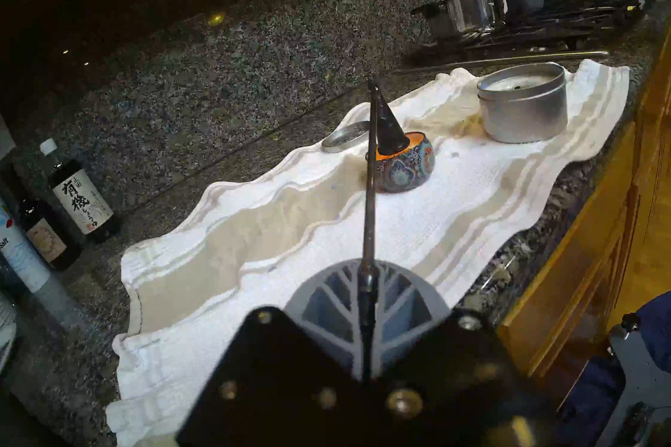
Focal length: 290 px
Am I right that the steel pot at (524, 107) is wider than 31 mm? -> Yes.
